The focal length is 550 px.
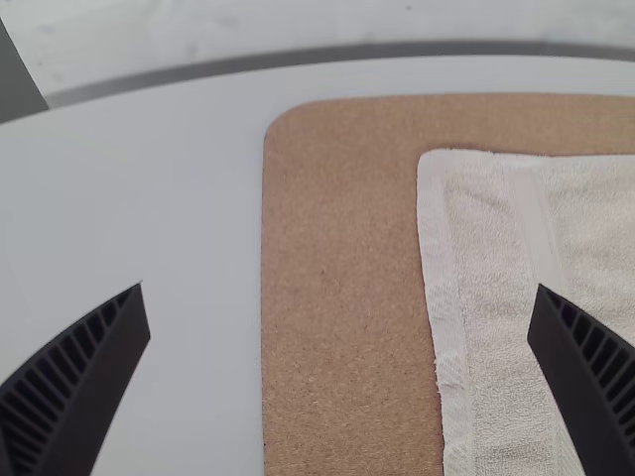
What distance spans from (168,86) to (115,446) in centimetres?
28.4

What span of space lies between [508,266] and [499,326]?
40 millimetres

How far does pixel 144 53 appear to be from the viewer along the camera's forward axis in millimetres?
695

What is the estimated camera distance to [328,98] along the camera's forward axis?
39.4 cm

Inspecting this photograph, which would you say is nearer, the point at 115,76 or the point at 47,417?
the point at 47,417

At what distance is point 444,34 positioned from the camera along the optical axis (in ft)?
2.306

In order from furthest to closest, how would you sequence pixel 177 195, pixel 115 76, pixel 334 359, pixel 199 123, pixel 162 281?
1. pixel 115 76
2. pixel 199 123
3. pixel 177 195
4. pixel 162 281
5. pixel 334 359

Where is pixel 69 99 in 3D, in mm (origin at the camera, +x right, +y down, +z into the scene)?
(-441, -240, 753)

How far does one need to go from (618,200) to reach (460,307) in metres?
0.146

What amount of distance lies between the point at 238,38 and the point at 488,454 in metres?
0.627

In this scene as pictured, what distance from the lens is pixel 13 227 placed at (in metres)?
0.354

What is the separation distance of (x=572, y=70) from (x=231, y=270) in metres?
0.320

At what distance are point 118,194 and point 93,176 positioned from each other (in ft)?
0.111

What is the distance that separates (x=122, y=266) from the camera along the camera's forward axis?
1.090 ft

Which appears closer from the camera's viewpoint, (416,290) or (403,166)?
(416,290)

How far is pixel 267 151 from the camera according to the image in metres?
0.369

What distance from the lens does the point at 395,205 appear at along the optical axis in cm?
34.2

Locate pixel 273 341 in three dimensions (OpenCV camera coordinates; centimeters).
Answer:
(-3.9, 5.3, 30.3)

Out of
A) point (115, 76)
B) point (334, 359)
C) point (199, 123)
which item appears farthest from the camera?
point (115, 76)

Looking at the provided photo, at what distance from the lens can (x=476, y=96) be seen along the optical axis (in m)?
0.389

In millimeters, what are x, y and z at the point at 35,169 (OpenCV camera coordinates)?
(-254, -65, 381)

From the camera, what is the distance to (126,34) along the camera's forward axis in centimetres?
65.6

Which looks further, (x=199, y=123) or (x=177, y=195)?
(x=199, y=123)
